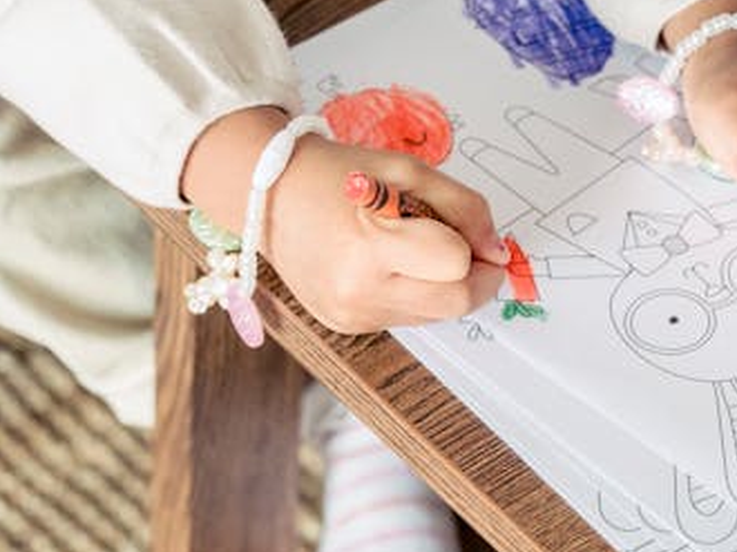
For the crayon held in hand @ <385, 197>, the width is 0.9 cm.
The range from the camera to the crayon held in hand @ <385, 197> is 82.9 cm.
